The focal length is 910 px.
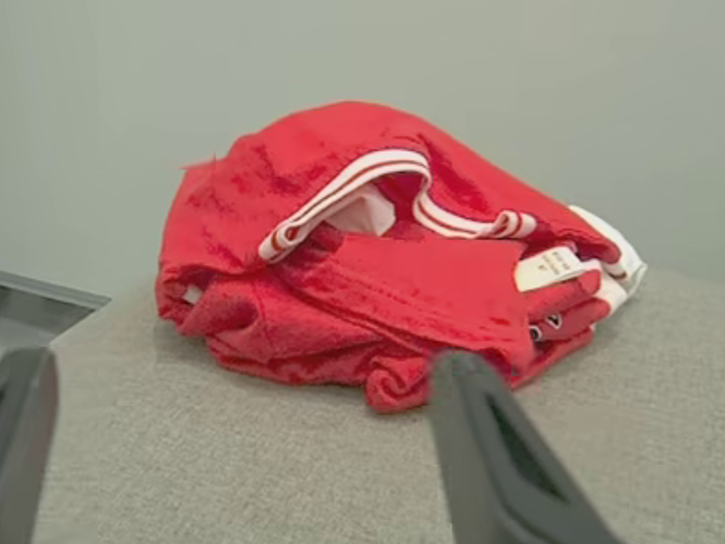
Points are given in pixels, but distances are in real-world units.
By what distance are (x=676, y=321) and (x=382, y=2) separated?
49.9 centimetres

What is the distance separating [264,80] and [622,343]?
0.581 meters

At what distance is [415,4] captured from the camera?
0.875 metres

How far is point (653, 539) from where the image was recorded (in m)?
0.327

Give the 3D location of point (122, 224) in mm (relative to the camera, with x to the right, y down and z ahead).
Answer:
(-286, -59, 1058)

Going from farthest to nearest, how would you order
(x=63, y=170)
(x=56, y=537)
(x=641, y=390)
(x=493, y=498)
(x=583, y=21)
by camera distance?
(x=63, y=170) > (x=583, y=21) > (x=641, y=390) > (x=56, y=537) > (x=493, y=498)

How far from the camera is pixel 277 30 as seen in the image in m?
0.921

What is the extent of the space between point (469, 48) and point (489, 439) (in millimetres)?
820

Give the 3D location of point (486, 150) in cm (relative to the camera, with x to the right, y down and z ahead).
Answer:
(11.6, -11.6, 90.7)

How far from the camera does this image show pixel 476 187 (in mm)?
457

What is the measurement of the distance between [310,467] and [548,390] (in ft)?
0.409

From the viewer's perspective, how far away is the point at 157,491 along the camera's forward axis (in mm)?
324

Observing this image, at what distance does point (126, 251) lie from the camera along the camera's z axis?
1.070 m

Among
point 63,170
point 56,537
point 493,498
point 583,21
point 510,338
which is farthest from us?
point 63,170

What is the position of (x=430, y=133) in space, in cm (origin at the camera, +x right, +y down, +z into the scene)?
(3.4, -7.1, 48.2)

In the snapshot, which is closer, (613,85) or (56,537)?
(56,537)

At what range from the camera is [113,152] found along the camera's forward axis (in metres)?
1.024

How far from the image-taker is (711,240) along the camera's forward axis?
2.885ft

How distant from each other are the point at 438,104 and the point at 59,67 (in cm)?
43.3

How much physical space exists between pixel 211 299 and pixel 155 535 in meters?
0.117

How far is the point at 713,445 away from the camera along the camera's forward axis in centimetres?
38.4

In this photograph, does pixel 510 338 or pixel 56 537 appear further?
pixel 510 338

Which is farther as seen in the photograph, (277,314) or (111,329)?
(111,329)
